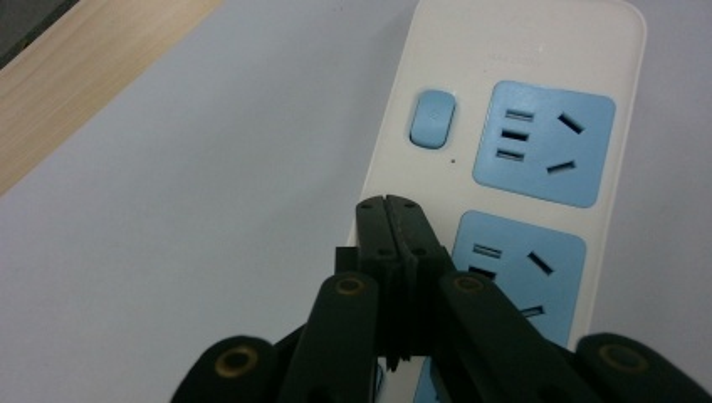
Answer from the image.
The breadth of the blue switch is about 11 millimetres.
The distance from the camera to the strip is 115 millimetres.
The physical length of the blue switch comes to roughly 19 millimetres.
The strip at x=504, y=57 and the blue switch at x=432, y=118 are 30 millimetres apart.
